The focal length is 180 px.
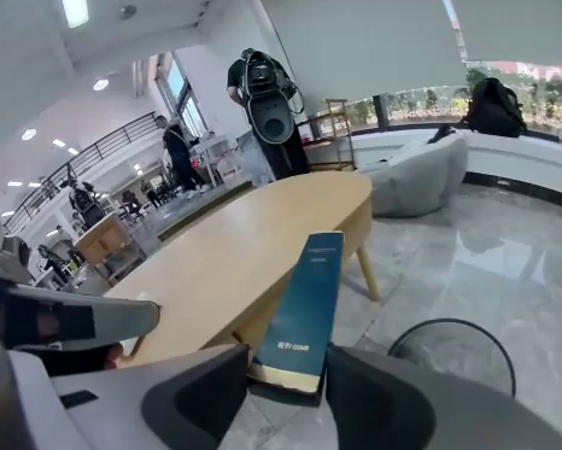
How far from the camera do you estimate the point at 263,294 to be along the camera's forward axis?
204 millimetres

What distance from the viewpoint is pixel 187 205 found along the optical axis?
2635 millimetres

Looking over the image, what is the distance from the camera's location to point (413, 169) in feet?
2.244

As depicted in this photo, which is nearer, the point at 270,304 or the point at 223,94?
the point at 270,304

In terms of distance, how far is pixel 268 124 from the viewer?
55.62 inches

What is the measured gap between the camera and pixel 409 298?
513mm

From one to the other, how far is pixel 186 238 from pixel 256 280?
0.378 metres

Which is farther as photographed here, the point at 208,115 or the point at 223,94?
the point at 208,115

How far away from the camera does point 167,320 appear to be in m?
0.217

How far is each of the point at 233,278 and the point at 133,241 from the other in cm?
249.1

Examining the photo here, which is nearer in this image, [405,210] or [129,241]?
[405,210]

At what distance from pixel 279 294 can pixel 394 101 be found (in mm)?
1939

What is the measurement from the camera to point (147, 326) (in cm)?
20.5

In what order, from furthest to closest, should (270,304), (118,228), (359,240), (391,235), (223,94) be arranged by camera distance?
(223,94)
(118,228)
(391,235)
(359,240)
(270,304)

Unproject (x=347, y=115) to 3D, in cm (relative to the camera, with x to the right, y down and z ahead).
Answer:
(68.5, -117.9, 174.9)

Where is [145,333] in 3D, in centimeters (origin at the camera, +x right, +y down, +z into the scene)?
(-20.4, 15.1, 20.1)

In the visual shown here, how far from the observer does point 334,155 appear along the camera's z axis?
6.203ft

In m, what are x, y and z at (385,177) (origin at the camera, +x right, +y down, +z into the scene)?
(0.481, -0.233, 0.777)

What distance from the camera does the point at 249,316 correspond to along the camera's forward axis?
196 mm

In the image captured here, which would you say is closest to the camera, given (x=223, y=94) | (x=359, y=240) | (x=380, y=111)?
(x=359, y=240)

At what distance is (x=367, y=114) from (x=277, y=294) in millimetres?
2023

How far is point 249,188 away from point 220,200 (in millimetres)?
449

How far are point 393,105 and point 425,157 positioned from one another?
1157 mm
